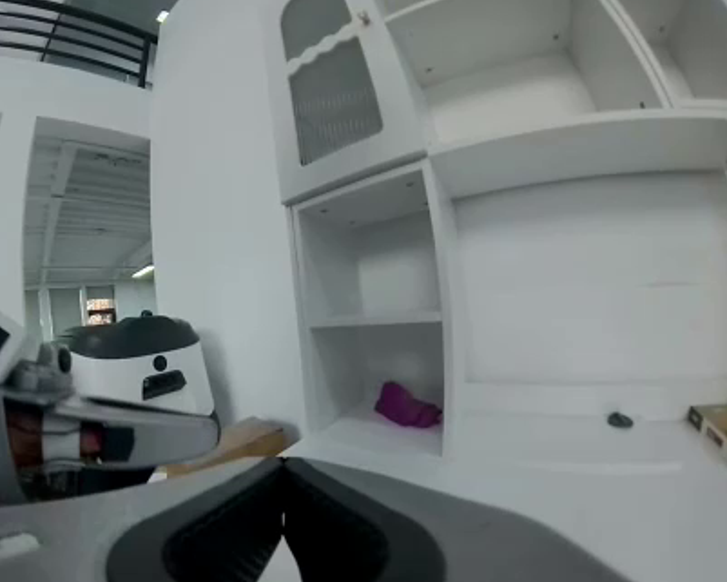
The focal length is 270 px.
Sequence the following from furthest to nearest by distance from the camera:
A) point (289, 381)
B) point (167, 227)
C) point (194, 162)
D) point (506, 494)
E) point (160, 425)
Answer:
point (167, 227)
point (194, 162)
point (289, 381)
point (506, 494)
point (160, 425)

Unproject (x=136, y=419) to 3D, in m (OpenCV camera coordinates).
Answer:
(-0.115, 0.067, 0.101)

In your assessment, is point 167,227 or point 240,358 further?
point 167,227

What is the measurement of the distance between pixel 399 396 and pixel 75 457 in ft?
1.978

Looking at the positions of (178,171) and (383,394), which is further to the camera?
(178,171)

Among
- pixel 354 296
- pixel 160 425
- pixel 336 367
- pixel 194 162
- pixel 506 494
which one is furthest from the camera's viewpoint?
pixel 194 162

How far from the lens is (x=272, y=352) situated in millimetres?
872

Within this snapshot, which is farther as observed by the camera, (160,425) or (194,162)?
(194,162)

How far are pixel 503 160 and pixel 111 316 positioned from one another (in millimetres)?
6835

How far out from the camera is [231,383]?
3.255 ft

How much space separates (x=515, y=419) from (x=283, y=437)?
637 millimetres

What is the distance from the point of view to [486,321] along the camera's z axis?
0.611 metres

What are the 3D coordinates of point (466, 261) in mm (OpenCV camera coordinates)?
(231, -66, 629)

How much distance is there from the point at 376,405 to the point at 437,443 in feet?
0.664

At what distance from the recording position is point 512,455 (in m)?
0.407

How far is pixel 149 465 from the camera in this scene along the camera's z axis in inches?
3.89

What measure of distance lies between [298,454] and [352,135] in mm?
582

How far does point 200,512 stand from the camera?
0.050m

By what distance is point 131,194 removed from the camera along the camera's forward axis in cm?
216.9

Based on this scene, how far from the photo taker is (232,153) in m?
0.961

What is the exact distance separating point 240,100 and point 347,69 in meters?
0.753

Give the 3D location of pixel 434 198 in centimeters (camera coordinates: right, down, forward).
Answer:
(11.0, -14.0, 42.6)

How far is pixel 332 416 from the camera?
57.0 centimetres
